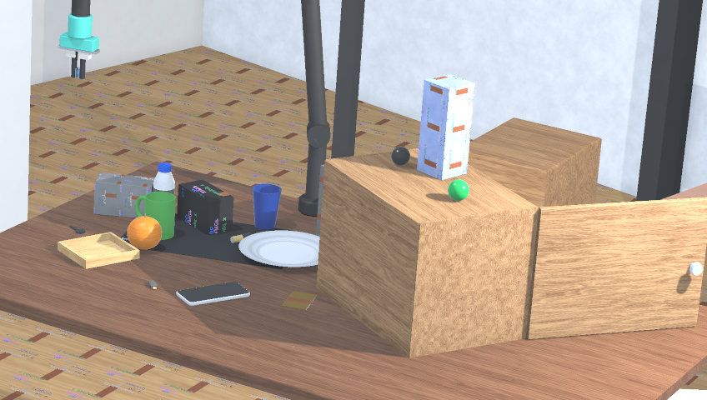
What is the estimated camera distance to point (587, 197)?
256.87 inches

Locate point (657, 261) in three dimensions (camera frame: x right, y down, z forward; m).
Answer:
(0.621, 0.125, 4.938)

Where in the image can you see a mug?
(159, 211)

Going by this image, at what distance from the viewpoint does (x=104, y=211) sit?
5.401 m

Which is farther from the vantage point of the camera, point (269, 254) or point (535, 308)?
point (269, 254)

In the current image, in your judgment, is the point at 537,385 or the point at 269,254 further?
the point at 269,254

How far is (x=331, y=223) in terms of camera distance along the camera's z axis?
500.0 cm

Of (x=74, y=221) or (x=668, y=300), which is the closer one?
(x=668, y=300)

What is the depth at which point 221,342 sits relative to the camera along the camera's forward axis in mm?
4791

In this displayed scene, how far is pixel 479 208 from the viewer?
478.5 centimetres

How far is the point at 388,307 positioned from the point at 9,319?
2.398m

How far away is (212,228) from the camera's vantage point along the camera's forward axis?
209.91 inches

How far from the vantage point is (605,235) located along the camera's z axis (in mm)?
4875

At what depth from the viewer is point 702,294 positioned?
24.643 ft

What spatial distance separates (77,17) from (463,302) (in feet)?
3.767

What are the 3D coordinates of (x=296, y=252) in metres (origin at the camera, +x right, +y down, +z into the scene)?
(-0.124, 0.115, 5.256)

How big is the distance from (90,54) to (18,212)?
229.9cm

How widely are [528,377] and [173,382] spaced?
2094 millimetres
